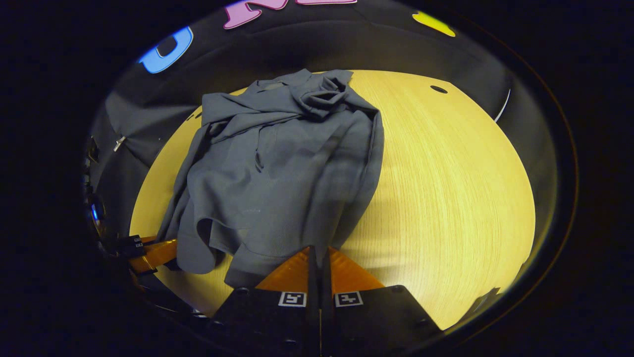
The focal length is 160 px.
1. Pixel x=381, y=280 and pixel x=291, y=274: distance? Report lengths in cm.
9.1cm.
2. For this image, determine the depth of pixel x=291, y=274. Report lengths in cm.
9.2cm.
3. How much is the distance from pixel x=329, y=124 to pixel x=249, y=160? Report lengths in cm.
13.5cm.
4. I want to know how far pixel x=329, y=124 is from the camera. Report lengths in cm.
23.2cm.
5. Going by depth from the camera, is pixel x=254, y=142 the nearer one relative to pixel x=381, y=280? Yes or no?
No.
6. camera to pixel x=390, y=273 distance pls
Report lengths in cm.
12.0cm.
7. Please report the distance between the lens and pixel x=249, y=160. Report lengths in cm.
20.7cm.
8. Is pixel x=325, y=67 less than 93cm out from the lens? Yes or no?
Yes.
